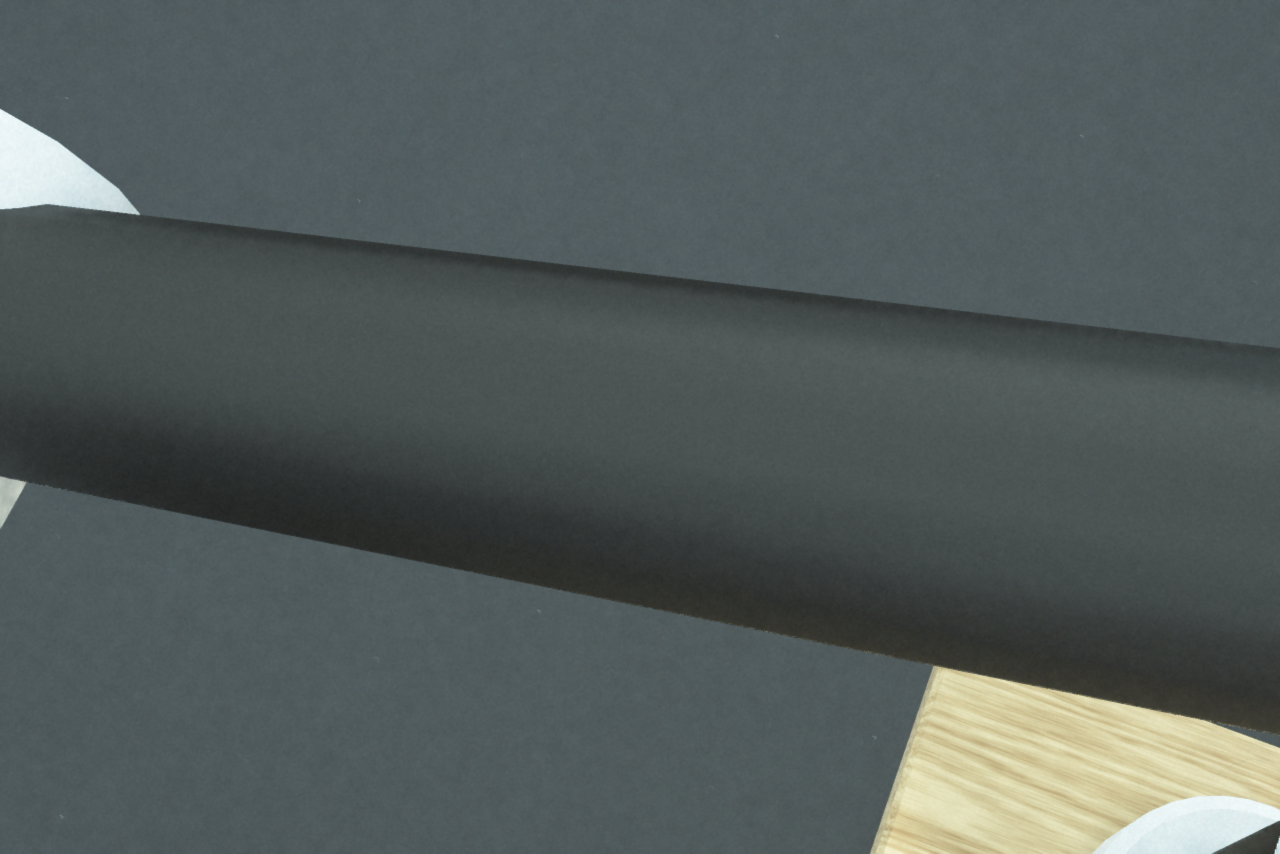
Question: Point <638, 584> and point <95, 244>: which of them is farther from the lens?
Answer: point <95, 244>

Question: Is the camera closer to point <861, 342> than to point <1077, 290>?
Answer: yes

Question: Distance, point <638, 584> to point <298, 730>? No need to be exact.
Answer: 95 cm

